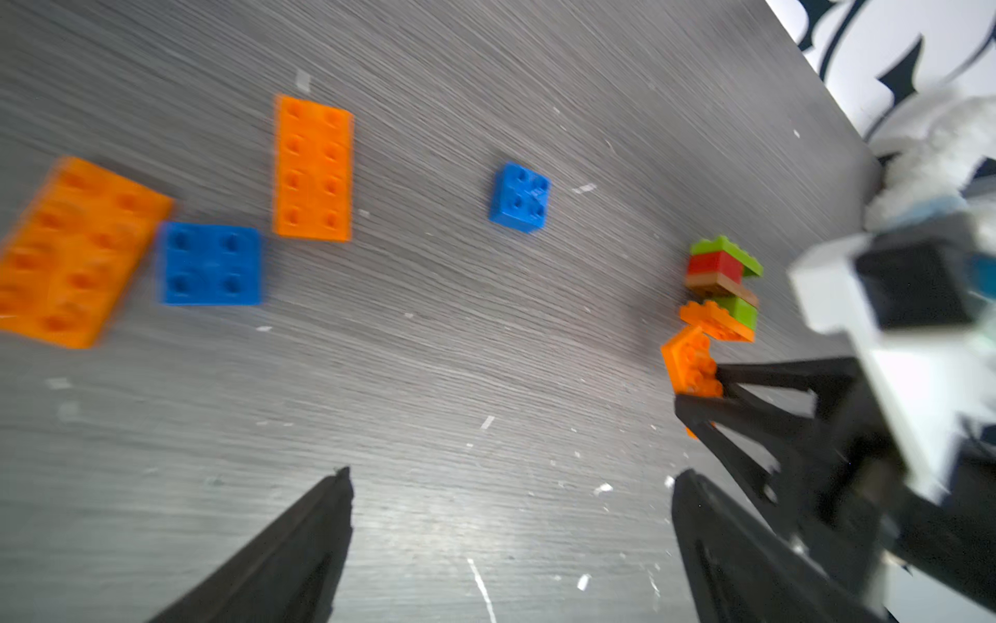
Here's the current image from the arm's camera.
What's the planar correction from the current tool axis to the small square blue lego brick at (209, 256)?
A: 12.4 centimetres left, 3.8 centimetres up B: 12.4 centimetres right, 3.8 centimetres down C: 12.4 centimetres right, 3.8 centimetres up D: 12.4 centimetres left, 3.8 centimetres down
A

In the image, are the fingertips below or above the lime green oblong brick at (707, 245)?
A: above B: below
B

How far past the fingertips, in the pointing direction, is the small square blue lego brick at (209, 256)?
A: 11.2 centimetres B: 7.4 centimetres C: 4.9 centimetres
B

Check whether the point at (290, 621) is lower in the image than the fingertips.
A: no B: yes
B

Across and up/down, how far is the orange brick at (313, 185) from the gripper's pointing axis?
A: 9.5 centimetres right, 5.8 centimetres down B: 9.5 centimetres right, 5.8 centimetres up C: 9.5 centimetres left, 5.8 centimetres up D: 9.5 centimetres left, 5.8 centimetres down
C

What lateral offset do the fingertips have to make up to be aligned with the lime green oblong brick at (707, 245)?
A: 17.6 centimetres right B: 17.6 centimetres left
A

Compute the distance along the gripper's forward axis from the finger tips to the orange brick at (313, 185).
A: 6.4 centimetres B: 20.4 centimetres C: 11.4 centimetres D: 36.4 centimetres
C

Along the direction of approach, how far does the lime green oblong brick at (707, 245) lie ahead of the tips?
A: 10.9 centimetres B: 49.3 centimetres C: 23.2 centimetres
C

